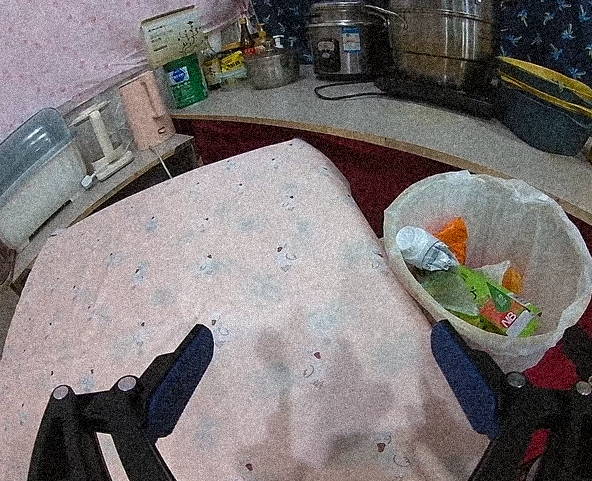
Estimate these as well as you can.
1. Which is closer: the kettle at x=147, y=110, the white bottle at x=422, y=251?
Pretty sure it's the white bottle.
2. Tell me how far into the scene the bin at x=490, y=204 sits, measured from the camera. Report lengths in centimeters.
Its depth is about 31.2 cm.
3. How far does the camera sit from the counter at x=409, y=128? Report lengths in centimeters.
It's 41.0 cm away.
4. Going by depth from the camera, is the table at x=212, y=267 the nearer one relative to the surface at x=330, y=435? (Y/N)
N
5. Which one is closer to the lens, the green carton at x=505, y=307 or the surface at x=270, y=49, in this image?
The green carton at x=505, y=307, it seems.
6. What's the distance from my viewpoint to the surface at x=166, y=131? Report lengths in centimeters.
Around 78.1 cm.
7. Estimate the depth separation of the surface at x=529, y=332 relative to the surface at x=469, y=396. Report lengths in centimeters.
Looks like 13.8 cm.
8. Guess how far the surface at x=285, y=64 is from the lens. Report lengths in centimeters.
Approximately 72.5 cm.
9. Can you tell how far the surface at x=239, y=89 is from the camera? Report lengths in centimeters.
Looks like 84.8 cm.
